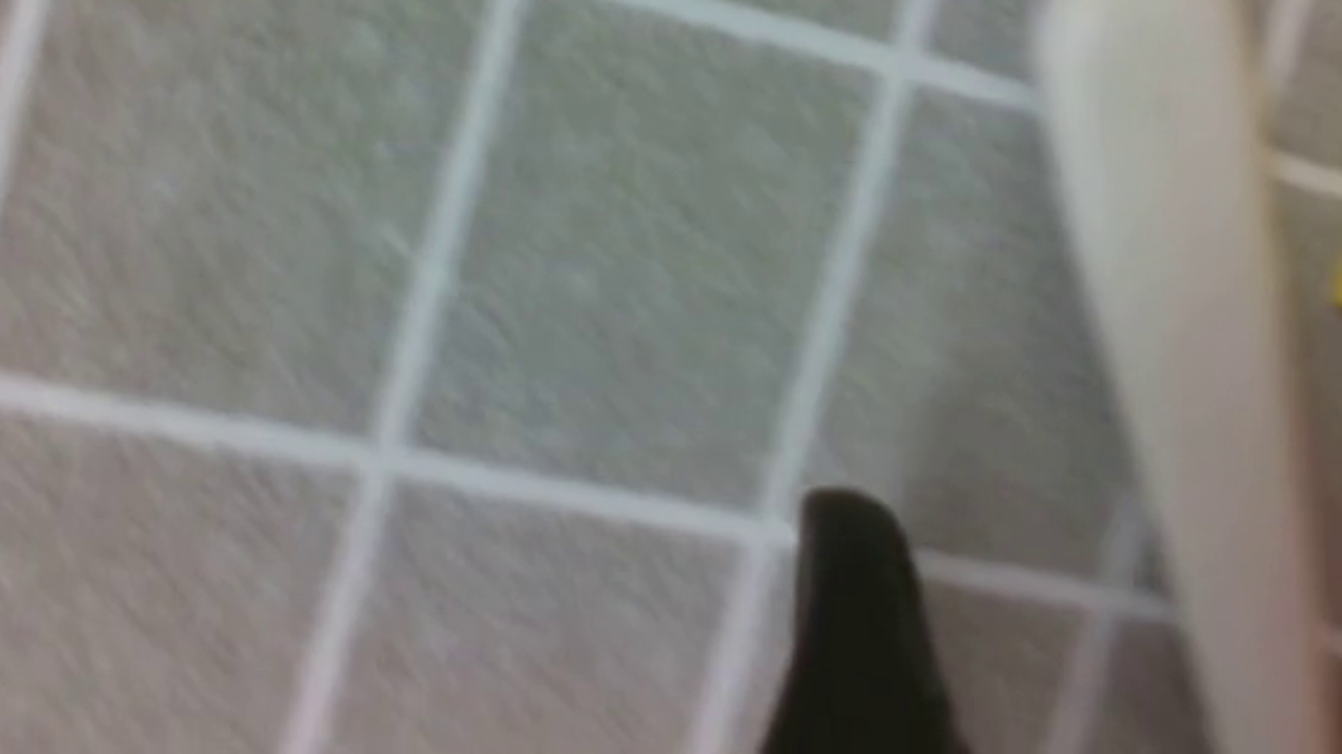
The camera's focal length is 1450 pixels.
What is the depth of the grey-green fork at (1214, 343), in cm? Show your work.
Actual size ~ 2.0 cm
Opposite edges: (1105, 360), (1287, 333)
Apparent size = sqrt((1287 - 1105)**2 + (360 - 333)**2) = 184 px
Distance = focal length * actual size / apparent size = 1450 * 2.0 / 184 = 15.8 cm
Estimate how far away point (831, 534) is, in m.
0.11
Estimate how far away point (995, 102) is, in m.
0.15
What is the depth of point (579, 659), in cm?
14.4
